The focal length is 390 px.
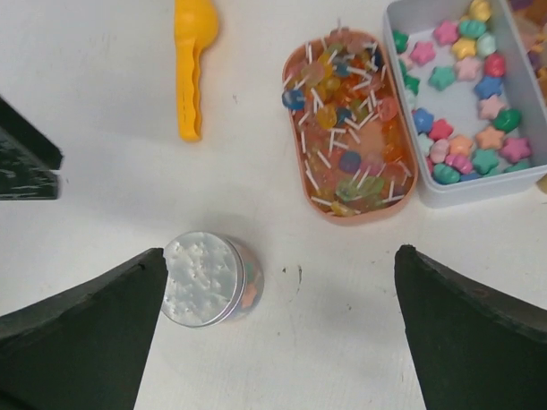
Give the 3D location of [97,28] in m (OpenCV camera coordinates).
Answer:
(-0.246, -0.247, 0.545)

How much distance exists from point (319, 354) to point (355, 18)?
35.9 centimetres

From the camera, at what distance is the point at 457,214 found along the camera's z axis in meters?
0.350

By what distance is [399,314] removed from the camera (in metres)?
0.342

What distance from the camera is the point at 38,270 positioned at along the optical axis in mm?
469

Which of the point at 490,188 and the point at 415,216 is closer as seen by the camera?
the point at 490,188

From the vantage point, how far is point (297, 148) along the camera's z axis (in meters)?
0.362

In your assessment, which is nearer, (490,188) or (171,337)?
(490,188)

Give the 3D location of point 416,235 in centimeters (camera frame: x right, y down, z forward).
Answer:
(13.3, 2.9, 35.5)

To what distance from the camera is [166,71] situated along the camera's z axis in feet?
1.606

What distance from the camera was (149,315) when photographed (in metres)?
0.133

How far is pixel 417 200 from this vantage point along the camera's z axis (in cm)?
36.4

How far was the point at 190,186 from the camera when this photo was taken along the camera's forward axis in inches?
17.19

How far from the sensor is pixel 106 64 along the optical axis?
52.2 cm

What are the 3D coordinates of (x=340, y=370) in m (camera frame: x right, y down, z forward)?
(0.061, 0.149, 0.344)

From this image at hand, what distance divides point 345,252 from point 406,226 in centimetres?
6.3

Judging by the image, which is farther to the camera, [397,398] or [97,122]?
[97,122]

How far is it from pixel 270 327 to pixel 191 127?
0.230 meters

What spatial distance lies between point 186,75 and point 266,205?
6.93 inches

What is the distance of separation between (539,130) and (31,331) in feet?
1.178

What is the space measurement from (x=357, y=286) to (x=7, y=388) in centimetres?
32.2

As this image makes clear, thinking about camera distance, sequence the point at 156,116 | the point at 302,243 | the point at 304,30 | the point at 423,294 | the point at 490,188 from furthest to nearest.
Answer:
the point at 156,116 → the point at 304,30 → the point at 302,243 → the point at 490,188 → the point at 423,294

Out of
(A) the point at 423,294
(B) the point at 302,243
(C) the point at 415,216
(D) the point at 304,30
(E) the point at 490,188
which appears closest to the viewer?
(A) the point at 423,294
